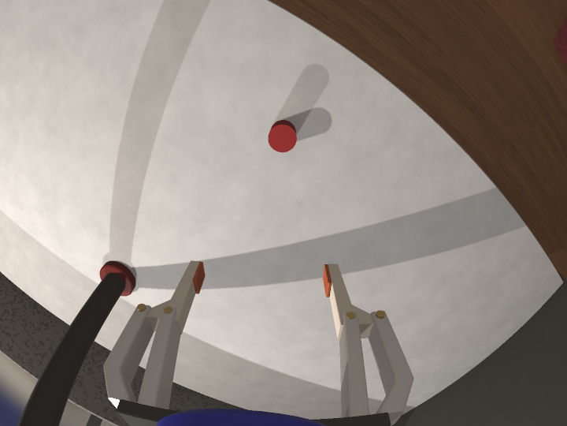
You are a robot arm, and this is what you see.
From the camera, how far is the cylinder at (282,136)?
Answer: It's roughly 392 millimeters from the lens.
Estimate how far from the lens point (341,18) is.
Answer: 1012 millimeters or so.
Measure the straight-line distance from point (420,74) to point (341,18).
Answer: Around 433 millimeters, point to point.
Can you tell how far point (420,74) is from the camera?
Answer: Roughly 1098 millimeters.
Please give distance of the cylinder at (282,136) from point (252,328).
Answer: About 450 millimeters apart.
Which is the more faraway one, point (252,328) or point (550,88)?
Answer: Point (550,88) is the farther one.
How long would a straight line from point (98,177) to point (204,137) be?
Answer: Close to 238 millimeters.
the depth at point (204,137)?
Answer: 442 millimeters or so.
